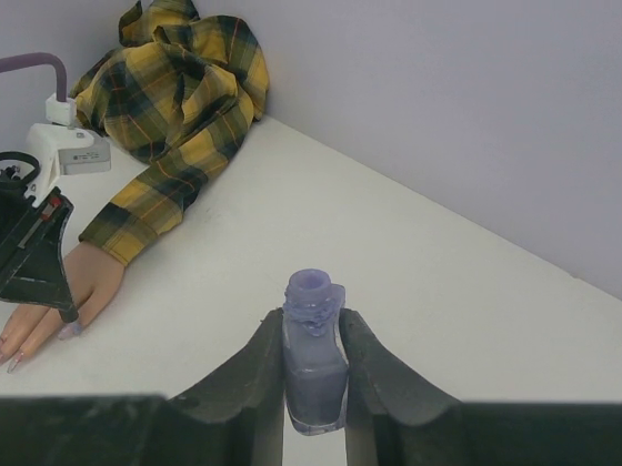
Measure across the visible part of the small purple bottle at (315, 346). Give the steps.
Real size ≈ 4.8 cm
Endpoints: (312, 269), (319, 433)
Size in pixels = √((319 − 312)² + (433 − 269)²) = 164 px
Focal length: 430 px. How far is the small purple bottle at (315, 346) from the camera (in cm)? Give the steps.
Distance from the camera = focal length × real size / size in pixels = 430 × 4.8 / 164 = 12.6 cm
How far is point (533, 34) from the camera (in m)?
0.414
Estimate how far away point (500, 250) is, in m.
0.561
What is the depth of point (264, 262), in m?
0.542
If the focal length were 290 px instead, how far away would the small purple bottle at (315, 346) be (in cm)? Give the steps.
Distance from the camera = focal length × real size / size in pixels = 290 × 4.8 / 164 = 8.5 cm
